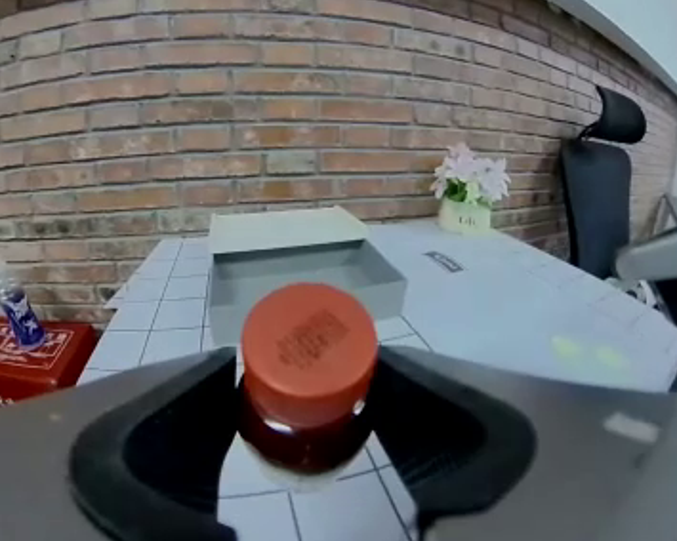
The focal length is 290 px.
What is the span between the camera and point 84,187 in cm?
45.3

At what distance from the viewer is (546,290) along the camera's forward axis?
0.46 meters

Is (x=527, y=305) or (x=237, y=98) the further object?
(x=237, y=98)

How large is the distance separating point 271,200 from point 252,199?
0.04 m

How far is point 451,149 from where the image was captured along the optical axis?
25.34 inches

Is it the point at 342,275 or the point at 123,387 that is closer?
the point at 123,387

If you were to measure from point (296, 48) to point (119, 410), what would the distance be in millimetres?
643

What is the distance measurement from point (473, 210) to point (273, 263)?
0.47m

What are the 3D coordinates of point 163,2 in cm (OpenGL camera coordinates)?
(-33.1, 51.1, -33.8)

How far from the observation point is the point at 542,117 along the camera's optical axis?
2.521ft

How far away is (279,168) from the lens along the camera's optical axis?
58.0cm

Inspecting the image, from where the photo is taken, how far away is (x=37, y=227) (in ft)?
1.46

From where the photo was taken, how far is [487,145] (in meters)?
0.74

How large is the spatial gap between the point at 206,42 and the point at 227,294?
0.49 m

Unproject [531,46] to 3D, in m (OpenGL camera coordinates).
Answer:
(0.625, 0.638, -0.645)

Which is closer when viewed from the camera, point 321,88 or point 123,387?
point 123,387

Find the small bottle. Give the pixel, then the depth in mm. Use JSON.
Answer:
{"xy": [307, 370], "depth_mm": 64}

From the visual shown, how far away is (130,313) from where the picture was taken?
338 mm
